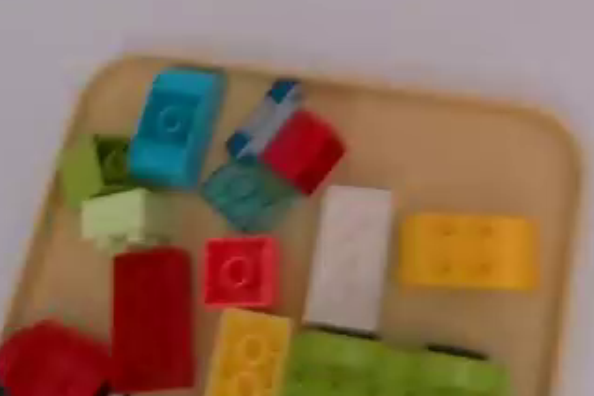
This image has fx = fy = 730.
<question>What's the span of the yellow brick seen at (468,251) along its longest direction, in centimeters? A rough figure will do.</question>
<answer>6</answer>
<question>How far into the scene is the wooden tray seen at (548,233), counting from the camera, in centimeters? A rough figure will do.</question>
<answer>33</answer>
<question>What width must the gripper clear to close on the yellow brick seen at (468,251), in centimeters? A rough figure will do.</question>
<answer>3</answer>
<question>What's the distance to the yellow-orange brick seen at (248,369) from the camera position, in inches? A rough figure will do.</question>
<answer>13</answer>
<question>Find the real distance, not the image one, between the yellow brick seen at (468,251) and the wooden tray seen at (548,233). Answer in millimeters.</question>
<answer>42</answer>
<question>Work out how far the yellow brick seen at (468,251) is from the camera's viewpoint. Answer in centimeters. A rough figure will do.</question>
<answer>32</answer>
